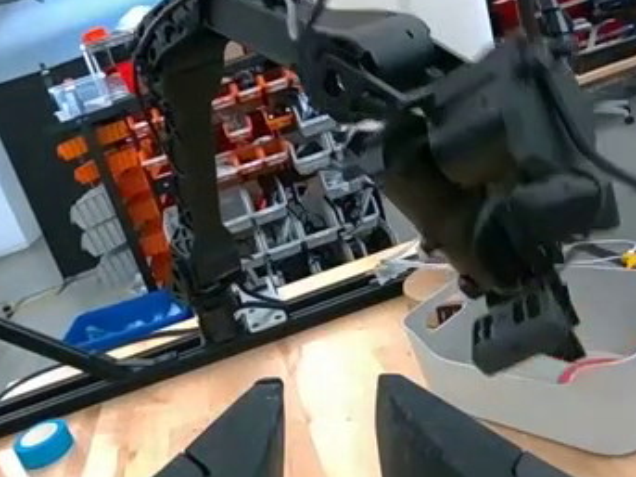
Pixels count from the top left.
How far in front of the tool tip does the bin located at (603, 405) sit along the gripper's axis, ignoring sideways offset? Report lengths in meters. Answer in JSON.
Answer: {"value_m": 0.253}
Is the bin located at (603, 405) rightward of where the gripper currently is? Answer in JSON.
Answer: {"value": true}
